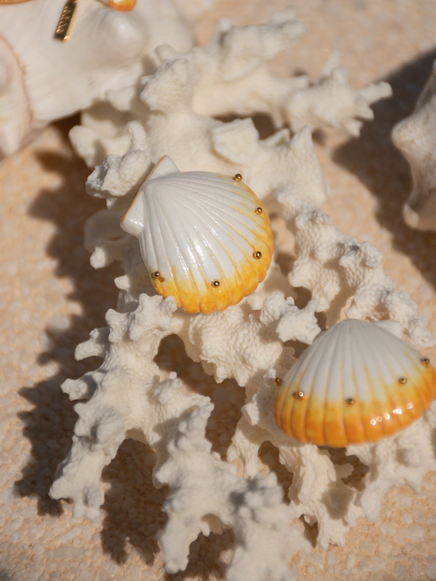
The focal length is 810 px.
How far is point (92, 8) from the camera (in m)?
0.16
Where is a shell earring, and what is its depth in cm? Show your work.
Position in the image: (200, 236)
Endpoints: (149, 175), (249, 294)
Apparent size = √((249 − 149)² + (294 − 175)²) = 155 px
Actual size ≈ 2.6 cm
Distance from the camera = focal length × actual size / apparent size = 810 × 2.6 / 155 = 13.6 cm
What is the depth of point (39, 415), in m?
0.16
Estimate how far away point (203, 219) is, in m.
0.14
